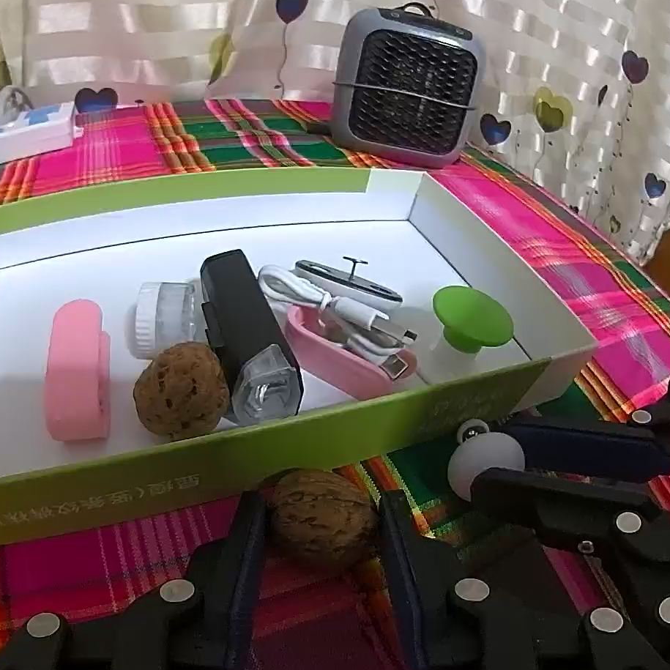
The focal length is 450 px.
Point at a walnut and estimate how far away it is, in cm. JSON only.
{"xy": [321, 522], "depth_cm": 10.7}
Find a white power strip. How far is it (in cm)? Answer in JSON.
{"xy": [8, 138], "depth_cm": 25.6}
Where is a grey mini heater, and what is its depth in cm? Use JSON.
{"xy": [407, 86], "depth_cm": 29.4}
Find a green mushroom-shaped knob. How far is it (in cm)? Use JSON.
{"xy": [471, 317], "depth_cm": 16.0}
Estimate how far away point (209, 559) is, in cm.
9.1
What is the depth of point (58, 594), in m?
0.100
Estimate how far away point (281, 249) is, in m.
0.219
